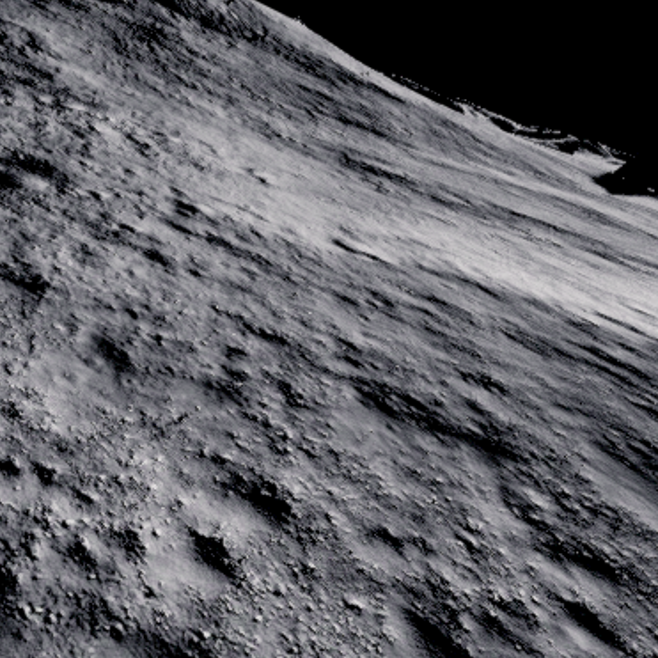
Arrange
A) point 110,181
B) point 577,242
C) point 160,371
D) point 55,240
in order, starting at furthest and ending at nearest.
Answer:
1. point 577,242
2. point 110,181
3. point 55,240
4. point 160,371

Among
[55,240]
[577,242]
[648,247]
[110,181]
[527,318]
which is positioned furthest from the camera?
[648,247]

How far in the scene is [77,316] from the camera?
8640 millimetres

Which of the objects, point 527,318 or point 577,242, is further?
point 577,242

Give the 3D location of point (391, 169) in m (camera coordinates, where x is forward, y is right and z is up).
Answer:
(35.71, 3.59, 9.41)

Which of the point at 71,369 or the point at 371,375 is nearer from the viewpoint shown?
the point at 71,369

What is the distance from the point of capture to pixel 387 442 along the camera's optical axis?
7971mm

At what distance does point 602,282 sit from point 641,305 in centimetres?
229

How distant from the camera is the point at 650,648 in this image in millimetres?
5990

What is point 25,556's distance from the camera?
15.1 ft

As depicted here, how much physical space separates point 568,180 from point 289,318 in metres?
62.4

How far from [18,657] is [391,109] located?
6198cm

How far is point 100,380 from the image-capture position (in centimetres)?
733

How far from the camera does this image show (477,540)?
6689mm

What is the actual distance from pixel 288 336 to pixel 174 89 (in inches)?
1265

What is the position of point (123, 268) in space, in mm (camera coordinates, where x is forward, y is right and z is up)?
(10875, -3995, 1137)

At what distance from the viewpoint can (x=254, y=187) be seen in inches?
851

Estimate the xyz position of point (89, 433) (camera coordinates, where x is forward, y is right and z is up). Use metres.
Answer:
(6.31, -2.79, -1.22)

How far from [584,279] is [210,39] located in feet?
156

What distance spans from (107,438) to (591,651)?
566 centimetres

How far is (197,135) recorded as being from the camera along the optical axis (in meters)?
27.8

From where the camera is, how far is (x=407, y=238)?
67.3ft

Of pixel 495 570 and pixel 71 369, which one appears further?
pixel 71 369
